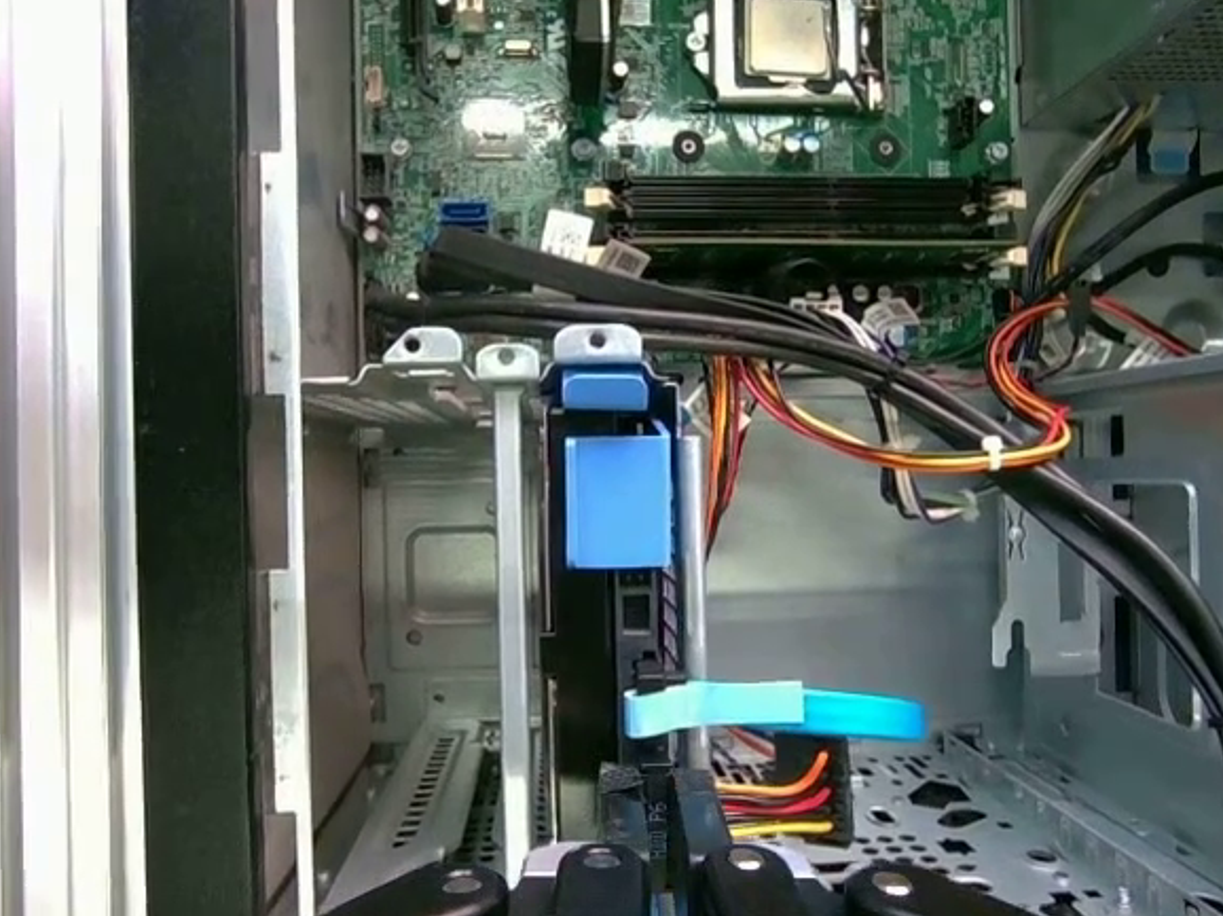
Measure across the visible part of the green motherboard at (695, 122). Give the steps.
Actual span ≈ 24.4 cm
Opposite edges: (358, 122), (1010, 122)
Span in pixels = 1010 - 358 = 652 px
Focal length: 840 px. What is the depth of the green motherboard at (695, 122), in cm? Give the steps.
Depth = focal length × actual span / span in pixels = 840 × 24.4 / 652 = 31.4 cm
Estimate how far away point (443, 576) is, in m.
0.315
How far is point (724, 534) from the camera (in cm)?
32.4
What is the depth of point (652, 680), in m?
0.174
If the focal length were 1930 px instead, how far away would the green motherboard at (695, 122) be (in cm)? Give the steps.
Depth = focal length × actual span / span in pixels = 1930 × 24.4 / 652 = 72.2 cm
